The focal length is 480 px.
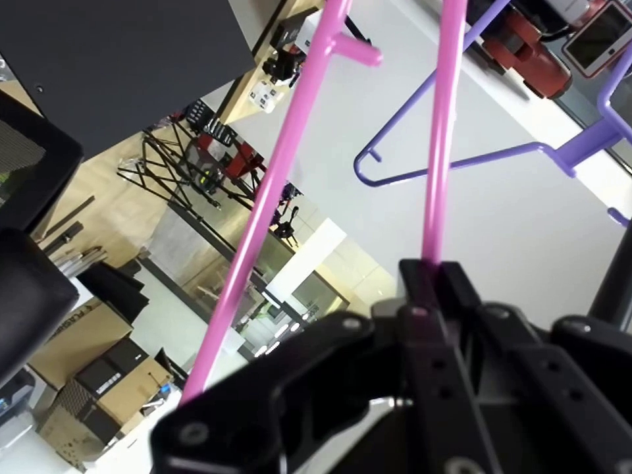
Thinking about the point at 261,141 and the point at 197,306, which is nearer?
the point at 261,141

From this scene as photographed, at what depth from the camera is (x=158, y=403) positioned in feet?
11.871

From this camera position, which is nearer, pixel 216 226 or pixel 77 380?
pixel 77 380

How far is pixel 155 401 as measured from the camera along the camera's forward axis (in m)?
3.585

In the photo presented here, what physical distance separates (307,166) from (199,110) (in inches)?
45.04

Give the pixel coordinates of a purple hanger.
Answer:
(586,145)

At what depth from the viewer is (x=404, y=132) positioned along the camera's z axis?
220.5 cm

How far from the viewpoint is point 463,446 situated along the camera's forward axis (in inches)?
2.84

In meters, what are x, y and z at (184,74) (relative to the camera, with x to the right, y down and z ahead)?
(-0.234, -0.291, 0.879)

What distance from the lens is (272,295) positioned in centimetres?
456.9

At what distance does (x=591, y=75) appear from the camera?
77.54 inches

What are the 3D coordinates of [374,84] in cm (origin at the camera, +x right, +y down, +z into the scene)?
(26.7, -68.7, 217.0)

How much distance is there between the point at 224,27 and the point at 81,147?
1.256 feet

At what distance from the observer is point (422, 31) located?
6.566 feet

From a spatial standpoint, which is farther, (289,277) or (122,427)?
(289,277)

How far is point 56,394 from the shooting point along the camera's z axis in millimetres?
3364

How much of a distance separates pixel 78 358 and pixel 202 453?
3.884 meters

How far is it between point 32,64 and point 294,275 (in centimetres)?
373.4
